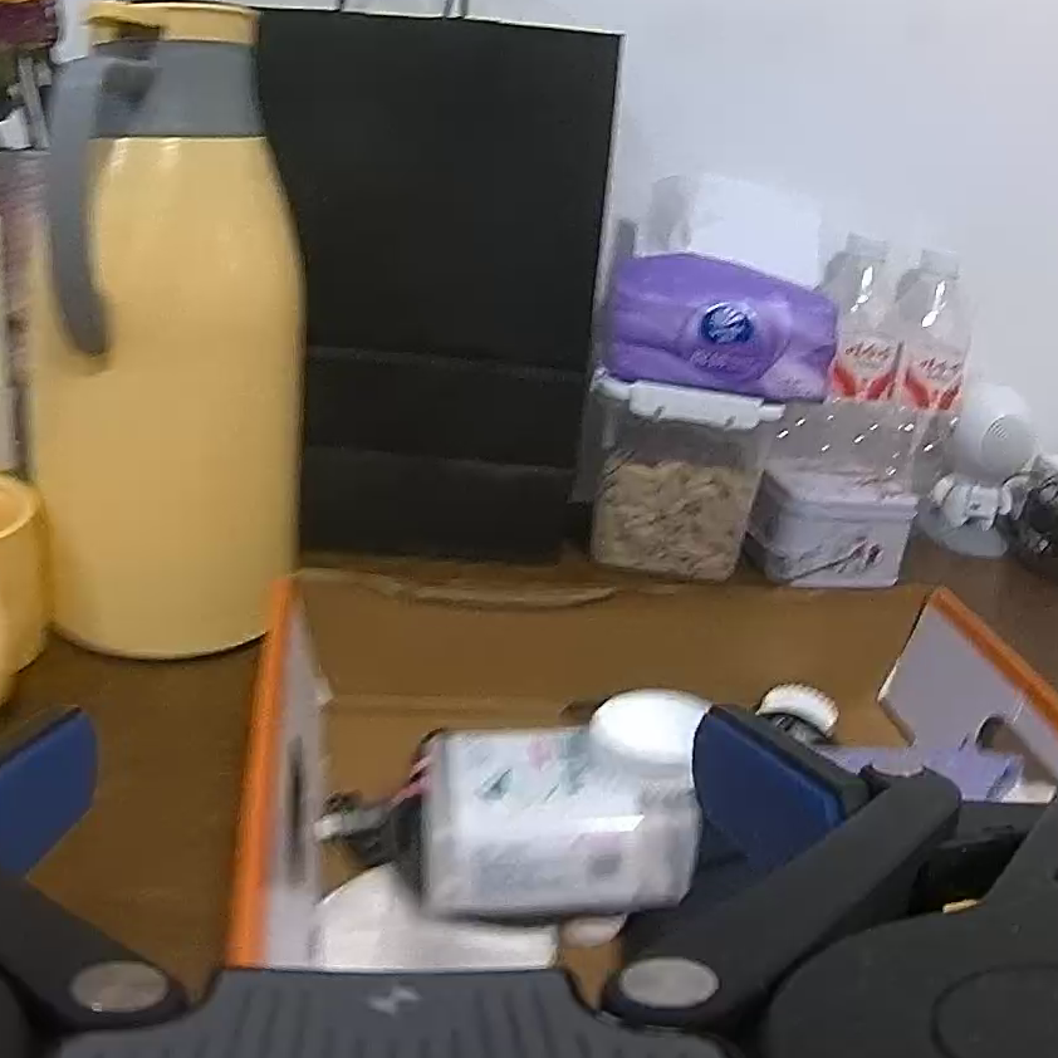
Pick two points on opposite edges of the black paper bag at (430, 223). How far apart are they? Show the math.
Physical size ~ 32.3 cm
Edges: (414, 553), (441, 16)
Size in the image = sqrt((441 - 414)**2 + (553 - 16)**2) = 538 px
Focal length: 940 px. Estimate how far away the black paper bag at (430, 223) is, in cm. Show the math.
Depth = focal length * physical size / size in the image = 940 * 32.3 / 538 = 56.4 cm
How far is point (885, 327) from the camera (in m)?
0.62
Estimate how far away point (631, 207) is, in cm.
61.9
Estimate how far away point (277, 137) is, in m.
0.51
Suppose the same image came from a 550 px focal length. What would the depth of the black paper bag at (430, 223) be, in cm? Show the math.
Depth = focal length * physical size / size in the image = 550 * 32.3 / 538 = 33.0 cm
